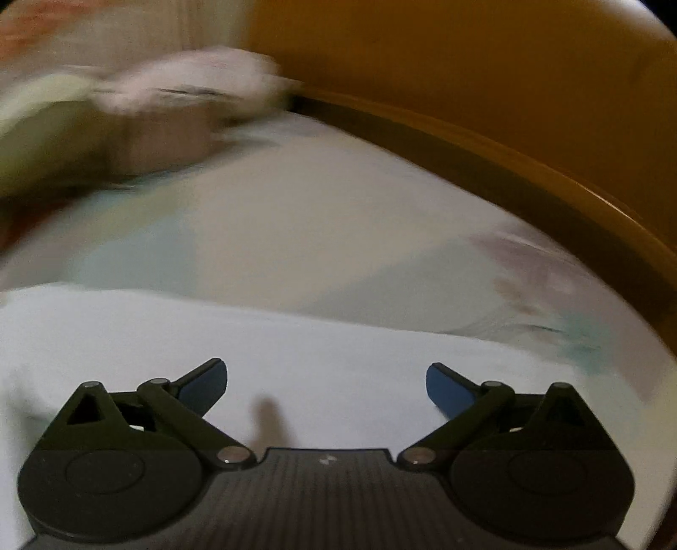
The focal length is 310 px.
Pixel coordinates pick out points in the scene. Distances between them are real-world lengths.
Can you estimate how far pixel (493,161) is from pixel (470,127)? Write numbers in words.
seven centimetres
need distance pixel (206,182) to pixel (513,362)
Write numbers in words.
forty-six centimetres
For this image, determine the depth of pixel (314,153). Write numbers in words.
forty-nine centimetres
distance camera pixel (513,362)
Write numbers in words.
eighteen centimetres
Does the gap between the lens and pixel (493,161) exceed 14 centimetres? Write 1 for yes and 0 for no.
1
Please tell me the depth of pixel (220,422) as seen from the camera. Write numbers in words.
seventeen centimetres
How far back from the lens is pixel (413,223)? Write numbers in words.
thirty-one centimetres
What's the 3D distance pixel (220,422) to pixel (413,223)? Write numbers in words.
twenty-six centimetres
